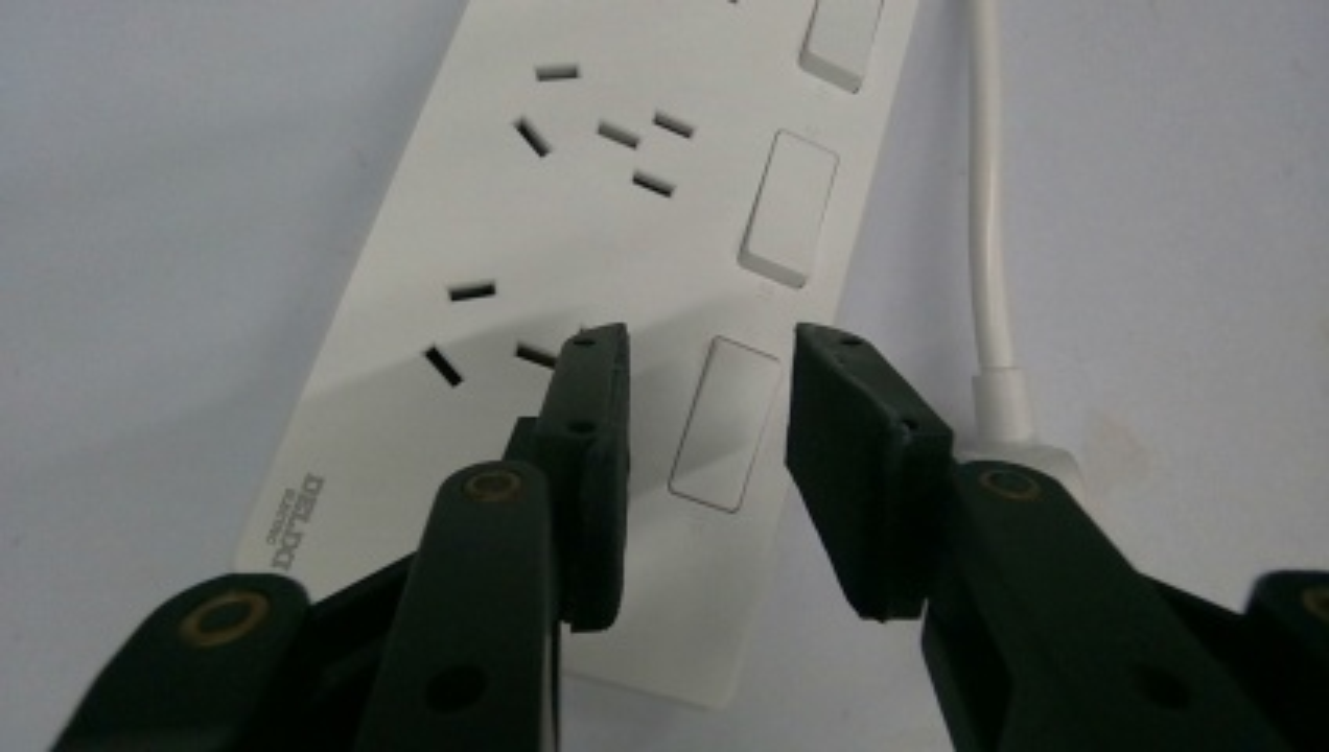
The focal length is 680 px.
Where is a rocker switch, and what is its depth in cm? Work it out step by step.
Position in the image: (722, 424)
Opposite edges: (701, 499), (750, 350)
Apparent span = sqrt((750 - 701)**2 + (499 - 350)**2) = 157 px
True span ~ 2.8 cm
Distance = focal length * true span / apparent span = 680 * 2.8 / 157 = 12.1 cm
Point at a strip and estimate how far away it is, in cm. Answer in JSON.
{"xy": [518, 202], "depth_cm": 12.0}
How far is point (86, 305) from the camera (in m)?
0.124
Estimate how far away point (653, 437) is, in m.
0.120
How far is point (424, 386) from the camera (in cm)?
11.3
